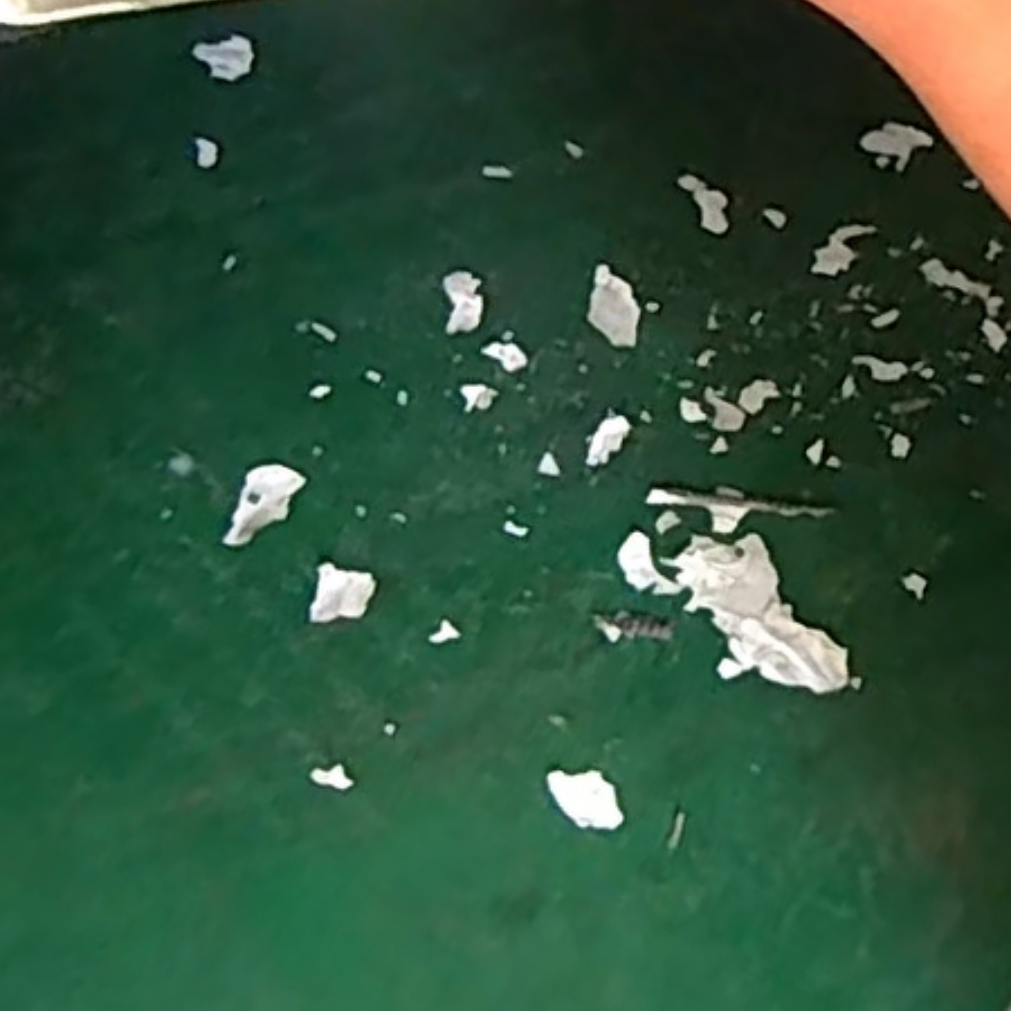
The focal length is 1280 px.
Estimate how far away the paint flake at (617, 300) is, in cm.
75.9
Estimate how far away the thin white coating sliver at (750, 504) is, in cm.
69.1
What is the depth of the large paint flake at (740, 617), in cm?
66.0
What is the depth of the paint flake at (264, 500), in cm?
67.7
